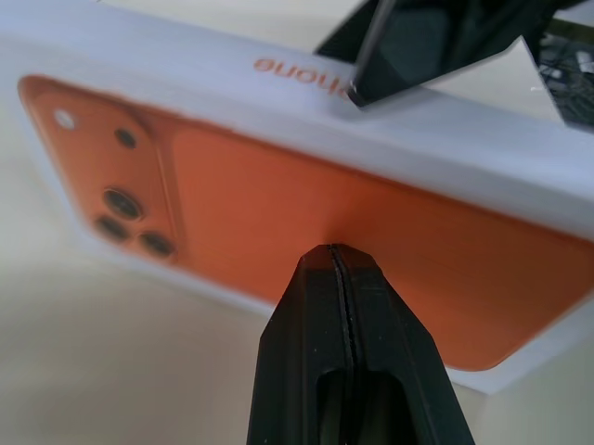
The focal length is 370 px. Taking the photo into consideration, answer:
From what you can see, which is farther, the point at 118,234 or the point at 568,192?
the point at 118,234

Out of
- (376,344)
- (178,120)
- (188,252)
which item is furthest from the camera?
(188,252)

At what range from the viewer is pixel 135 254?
0.140 m

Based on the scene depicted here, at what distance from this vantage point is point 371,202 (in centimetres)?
8.4

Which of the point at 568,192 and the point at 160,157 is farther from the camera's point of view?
the point at 160,157

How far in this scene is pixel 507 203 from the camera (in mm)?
73

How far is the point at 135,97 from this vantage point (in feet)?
0.284

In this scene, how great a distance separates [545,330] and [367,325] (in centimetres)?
6.1

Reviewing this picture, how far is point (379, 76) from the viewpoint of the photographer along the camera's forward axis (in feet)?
0.259

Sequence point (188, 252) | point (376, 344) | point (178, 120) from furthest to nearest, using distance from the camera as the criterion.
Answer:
point (188, 252), point (178, 120), point (376, 344)

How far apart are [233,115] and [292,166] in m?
0.018

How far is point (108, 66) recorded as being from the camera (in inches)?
3.27

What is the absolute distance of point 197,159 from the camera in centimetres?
9.4

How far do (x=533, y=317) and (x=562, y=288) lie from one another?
12 millimetres

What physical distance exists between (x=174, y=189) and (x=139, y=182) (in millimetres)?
12

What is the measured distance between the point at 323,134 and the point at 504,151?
3.7 centimetres

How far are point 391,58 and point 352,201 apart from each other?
0.032 m

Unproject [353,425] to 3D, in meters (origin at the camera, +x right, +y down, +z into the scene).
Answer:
(0.010, 0.034, 0.062)

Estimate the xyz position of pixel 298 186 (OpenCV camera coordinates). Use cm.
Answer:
(0.0, -0.9, 8.8)

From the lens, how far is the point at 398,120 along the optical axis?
78 mm

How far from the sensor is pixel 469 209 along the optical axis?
0.252 feet

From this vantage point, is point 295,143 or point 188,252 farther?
point 188,252

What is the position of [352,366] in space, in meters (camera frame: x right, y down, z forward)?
(0.009, 0.023, 0.058)
